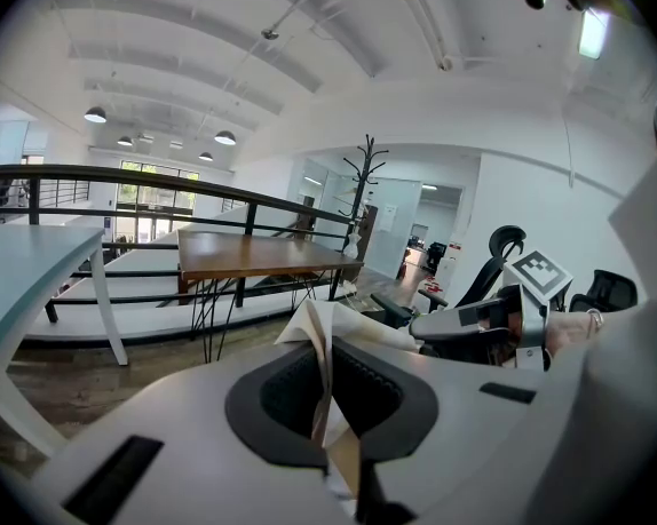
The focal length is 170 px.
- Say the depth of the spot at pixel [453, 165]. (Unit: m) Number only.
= 2.76
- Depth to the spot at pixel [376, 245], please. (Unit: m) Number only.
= 4.17
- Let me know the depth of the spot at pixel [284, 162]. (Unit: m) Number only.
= 3.64
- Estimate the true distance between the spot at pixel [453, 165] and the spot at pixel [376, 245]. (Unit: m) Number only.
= 2.48
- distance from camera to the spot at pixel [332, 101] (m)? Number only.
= 2.56
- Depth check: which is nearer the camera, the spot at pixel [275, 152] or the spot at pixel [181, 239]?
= spot at pixel [181, 239]
